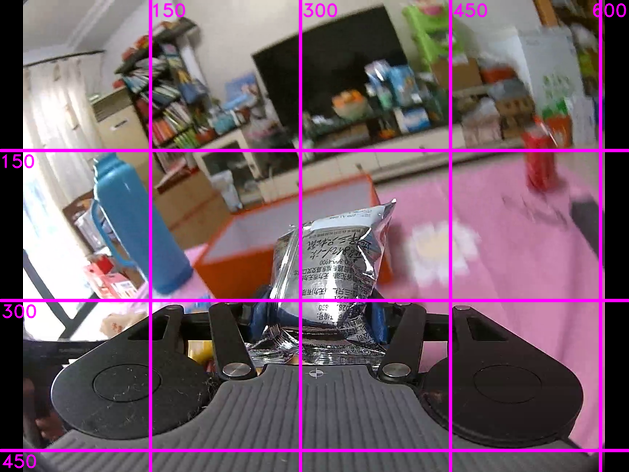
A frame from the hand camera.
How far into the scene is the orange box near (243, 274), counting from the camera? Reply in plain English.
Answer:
The scene depth at the orange box near (243, 274) is 38.0 centimetres.
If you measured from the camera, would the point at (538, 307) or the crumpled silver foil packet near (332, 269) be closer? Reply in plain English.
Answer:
Between the crumpled silver foil packet near (332, 269) and the point at (538, 307), the nearer to the camera turns out to be the crumpled silver foil packet near (332, 269).
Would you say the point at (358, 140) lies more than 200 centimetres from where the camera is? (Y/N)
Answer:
N
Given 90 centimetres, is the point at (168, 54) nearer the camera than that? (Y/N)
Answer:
N
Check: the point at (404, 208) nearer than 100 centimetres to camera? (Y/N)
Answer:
Y
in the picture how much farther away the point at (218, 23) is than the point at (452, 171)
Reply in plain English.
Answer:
Compared with the point at (452, 171), the point at (218, 23) is farther from the lens by 30.5 centimetres.
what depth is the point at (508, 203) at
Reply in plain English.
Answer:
The image puts the point at (508, 203) at a depth of 38.7 centimetres.
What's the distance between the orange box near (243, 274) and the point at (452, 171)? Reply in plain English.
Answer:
The distance separating the orange box near (243, 274) and the point at (452, 171) is roughly 147.5 centimetres.
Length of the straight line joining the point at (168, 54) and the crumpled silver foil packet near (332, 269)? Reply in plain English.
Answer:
The point at (168, 54) and the crumpled silver foil packet near (332, 269) sit about 259.8 centimetres from each other.
